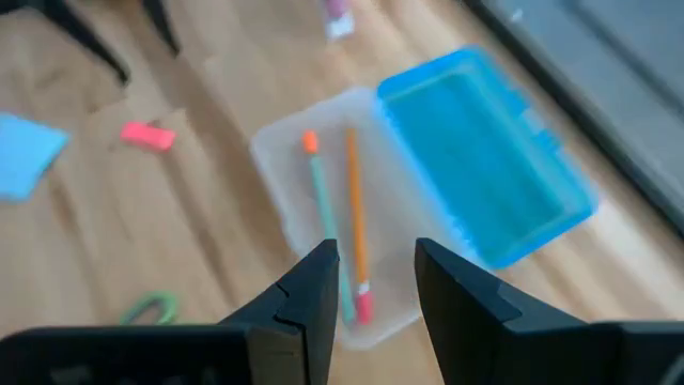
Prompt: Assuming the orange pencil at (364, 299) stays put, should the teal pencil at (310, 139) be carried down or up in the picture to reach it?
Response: Down

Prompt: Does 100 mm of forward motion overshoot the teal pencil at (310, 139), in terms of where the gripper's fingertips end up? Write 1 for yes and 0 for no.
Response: 0

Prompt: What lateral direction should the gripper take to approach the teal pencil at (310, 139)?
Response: Left

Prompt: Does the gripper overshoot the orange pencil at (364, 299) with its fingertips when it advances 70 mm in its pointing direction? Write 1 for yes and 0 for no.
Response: 0

